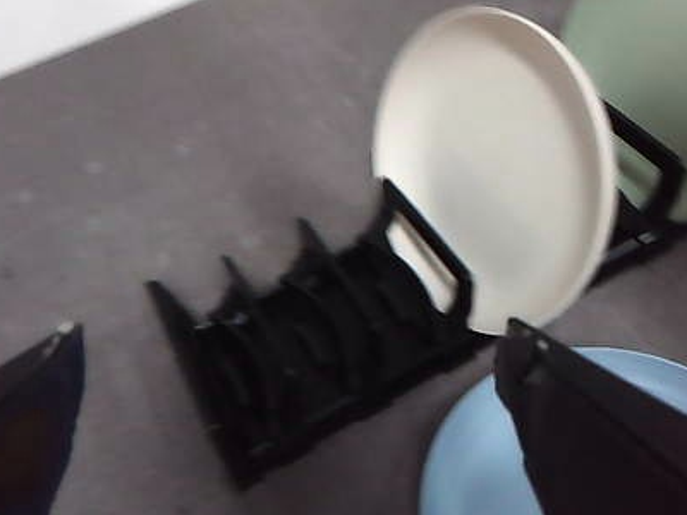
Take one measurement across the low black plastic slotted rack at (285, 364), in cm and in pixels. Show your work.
Actual size ≈ 18.8 cm
Edges: (192, 387), (465, 267)
Apparent size = √((465 - 192)² + (387 - 267)²) = 298 px
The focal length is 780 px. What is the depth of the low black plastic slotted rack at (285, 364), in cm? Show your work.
Distance = focal length × actual size / apparent size = 780 × 18.8 / 298 = 49.2 cm
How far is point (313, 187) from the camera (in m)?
0.633
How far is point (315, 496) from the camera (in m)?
0.464
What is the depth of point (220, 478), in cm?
48.1
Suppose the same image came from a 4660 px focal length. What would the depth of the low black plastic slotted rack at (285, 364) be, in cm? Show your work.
Distance = focal length × actual size / apparent size = 4660 × 18.8 / 298 = 294.0 cm
